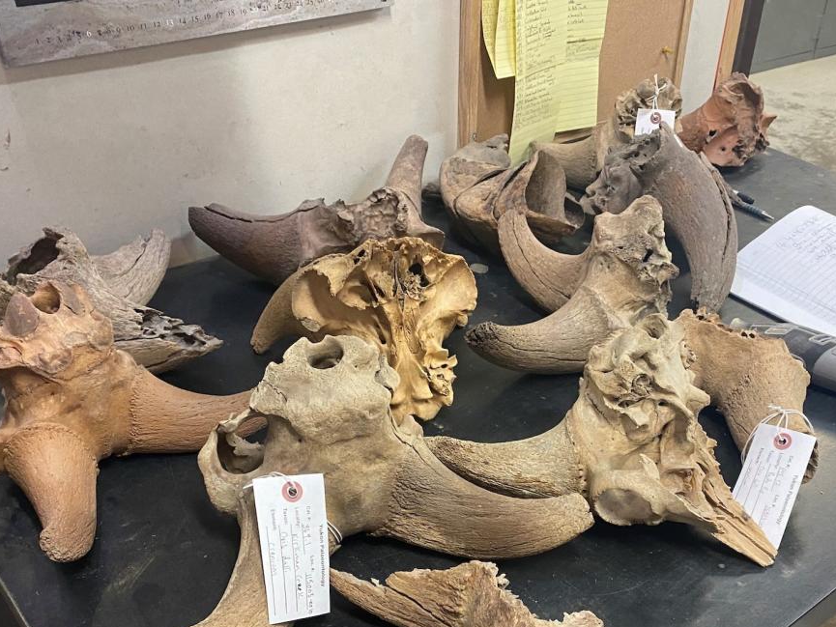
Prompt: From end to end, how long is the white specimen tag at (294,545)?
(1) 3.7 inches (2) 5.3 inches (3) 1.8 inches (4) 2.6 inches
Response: (2)

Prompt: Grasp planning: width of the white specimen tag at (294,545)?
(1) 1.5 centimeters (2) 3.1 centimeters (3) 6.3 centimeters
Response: (3)

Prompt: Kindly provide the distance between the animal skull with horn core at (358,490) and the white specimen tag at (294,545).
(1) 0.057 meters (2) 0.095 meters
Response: (2)

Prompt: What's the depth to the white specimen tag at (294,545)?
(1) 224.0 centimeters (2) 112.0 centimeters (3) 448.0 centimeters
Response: (2)

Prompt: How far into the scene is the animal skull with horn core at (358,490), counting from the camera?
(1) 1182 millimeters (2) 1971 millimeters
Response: (1)

